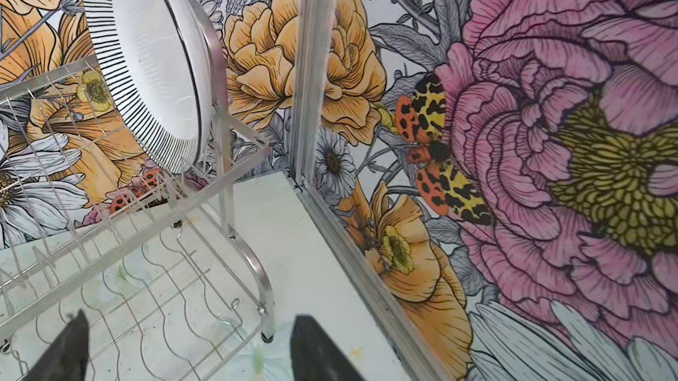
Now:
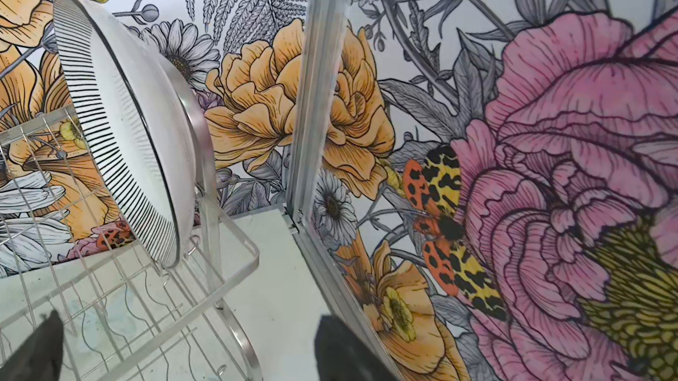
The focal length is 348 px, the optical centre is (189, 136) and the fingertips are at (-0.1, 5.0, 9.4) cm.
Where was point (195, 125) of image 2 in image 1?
[210, 46]
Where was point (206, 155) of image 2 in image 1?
[219, 77]
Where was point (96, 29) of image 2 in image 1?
out of view
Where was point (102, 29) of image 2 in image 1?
out of view
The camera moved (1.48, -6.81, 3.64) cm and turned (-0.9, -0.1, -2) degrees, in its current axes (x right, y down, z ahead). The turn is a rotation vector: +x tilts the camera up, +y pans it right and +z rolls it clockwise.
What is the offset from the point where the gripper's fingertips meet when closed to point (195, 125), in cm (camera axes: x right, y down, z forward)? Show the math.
Match in image 1: (210, 46)
Lens distortion: small
Without the rotation = (210, 46) rotated by (0.9, 0.1, 2) degrees = (214, 41)
Disparity in y = 41 - 125 = -84 px
Pixels from centre = 41 - 136 = -95 px
Depth = (focal length * move down - pixels from centre * move ahead) / disparity = (348 * (-6.81) - (-95) * 3.64) / (-84) = (-2369.88 - (-345.8)) / (-84) = -2024.08 / (-84) = 24.1 cm
Right of the camera = (x - centre x) * depth / focal length = (195 - 189) * 24.1 / 348 = 0.4 cm
Down from the camera = (y - centre y) * depth / focal length = (125 - 136) * 24.1 / 348 = -0.8 cm
From the fingertips = (right, down, depth) - fingertips = (0.4, -0.8, 24.1) - (-0.1, 5.0, 9.4) = (0.5, -5.8, 14.7) cm
Is that point where the fingertips would close? no
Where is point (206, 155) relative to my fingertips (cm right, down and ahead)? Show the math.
Match in image 1: (219, 77)
Lens distortion: small
Without the rotation = (219, 77) rotated by (0.9, 0.1, 2) degrees = (222, 72)
Disparity in y = 72 - 155 = -83 px
Pixels from centre = 72 - 136 = -64 px
Depth = (focal length * move down - pixels from centre * move ahead) / disparity = (348 * (-6.81) - (-64) * 3.64) / (-83) = (-2369.88 - (-232.96)) / (-83) = -2136.92 / (-83) = 25.7 cm
Right of the camera = (x - centre x) * depth / focal length = (206 - 189) * 25.7 / 348 = 1.3 cm
Down from the camera = (y - centre y) * depth / focal length = (155 - 136) * 25.7 / 348 = 1.4 cm
From the fingertips = (right, down, depth) - fingertips = (1.3, 1.4, 25.7) - (-0.1, 5.0, 9.4) = (1.4, -3.6, 16.3) cm
Is that point where the fingertips would close? no
